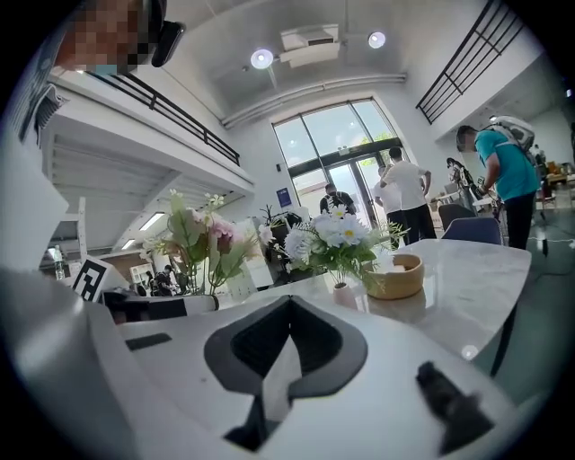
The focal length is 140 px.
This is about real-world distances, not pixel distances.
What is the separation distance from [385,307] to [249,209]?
12.371 ft

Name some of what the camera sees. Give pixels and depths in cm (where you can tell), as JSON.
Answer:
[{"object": "small pale vase", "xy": [345, 293]}, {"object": "bowl", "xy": [397, 277], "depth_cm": 32.3}]

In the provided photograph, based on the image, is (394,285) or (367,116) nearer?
(394,285)

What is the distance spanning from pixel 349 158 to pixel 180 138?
3979 mm

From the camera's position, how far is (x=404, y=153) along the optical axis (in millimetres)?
3091

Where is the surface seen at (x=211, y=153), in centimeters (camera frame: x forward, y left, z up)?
(207.5, 143.3, 140.1)

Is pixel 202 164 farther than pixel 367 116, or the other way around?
pixel 367 116

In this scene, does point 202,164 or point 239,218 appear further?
point 239,218

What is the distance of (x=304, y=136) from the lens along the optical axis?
3.71 m

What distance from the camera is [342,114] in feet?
11.49

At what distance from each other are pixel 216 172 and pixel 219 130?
2273 mm

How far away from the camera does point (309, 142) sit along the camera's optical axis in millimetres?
3690

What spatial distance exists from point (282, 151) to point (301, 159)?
65.5 centimetres

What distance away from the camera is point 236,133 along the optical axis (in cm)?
380.1

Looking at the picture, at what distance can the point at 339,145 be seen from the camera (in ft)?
11.65

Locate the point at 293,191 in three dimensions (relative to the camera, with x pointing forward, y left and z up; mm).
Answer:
(3529, -76, 1020)

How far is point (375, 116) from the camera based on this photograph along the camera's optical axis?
328.9 centimetres

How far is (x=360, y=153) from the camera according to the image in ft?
11.20
